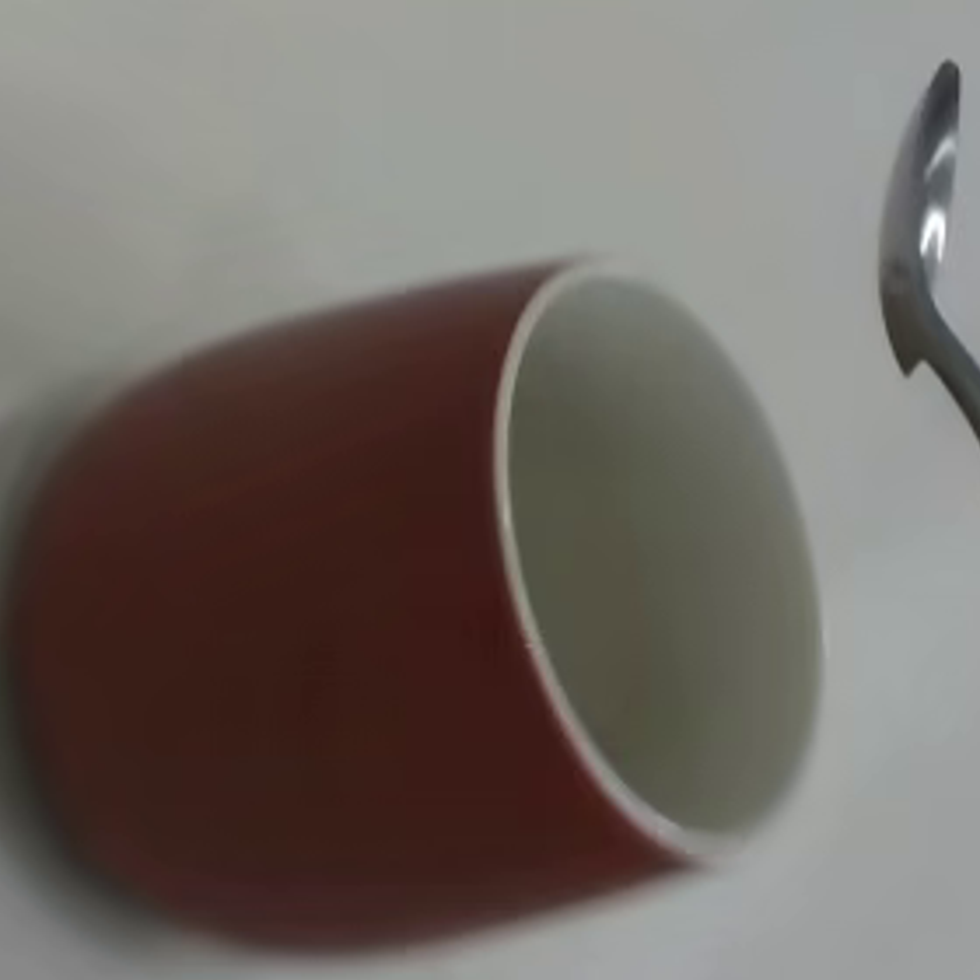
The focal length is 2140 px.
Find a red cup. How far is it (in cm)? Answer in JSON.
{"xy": [418, 617], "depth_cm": 25.0}
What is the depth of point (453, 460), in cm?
24.9
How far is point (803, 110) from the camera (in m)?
0.56
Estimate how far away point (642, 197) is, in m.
0.48
